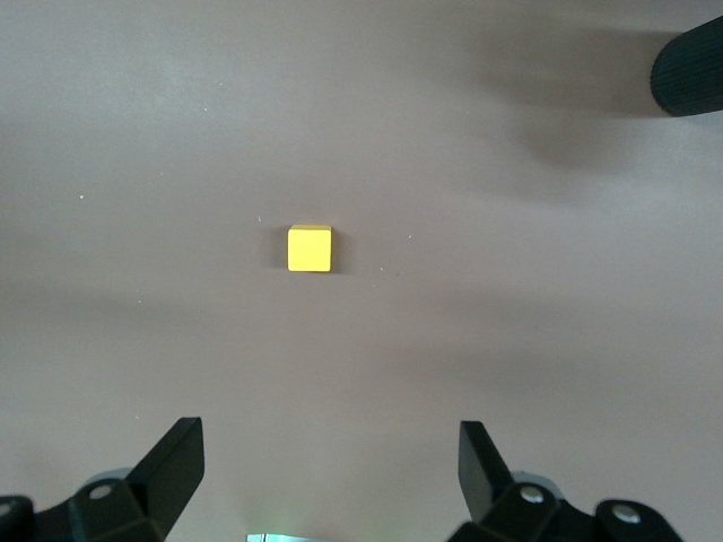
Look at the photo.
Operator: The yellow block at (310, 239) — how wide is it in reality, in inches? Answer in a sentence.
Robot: To grasp the yellow block at (310, 239), the gripper must open about 1.9in.
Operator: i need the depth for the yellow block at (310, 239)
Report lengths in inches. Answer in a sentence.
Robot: The camera sees the yellow block at (310, 239) at a depth of 20.0in.
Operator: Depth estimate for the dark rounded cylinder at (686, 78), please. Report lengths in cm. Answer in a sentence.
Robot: The camera sees the dark rounded cylinder at (686, 78) at a depth of 45.0cm.
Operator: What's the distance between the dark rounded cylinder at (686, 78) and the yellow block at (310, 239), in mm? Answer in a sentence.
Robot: A straight line from the dark rounded cylinder at (686, 78) to the yellow block at (310, 239) would be 433mm long.
